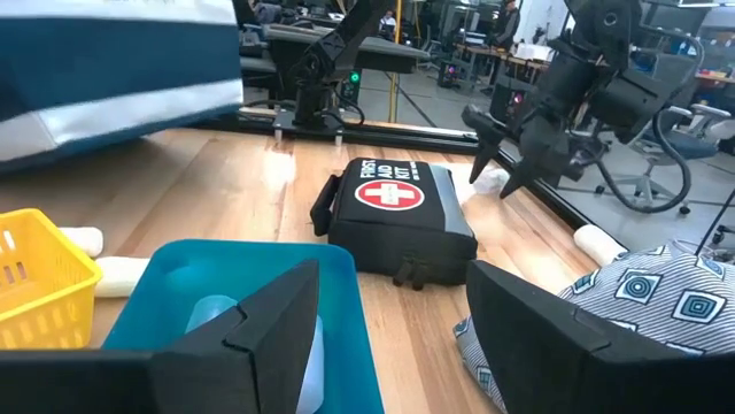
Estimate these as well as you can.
Prompt: If the gripper must move toward the white roll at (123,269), should it shift right or left in the camera image?
Response: Left

Prompt: After a quarter turn to the left, which edge would the white roll be closer to, the bottom or top?
Response: Bottom

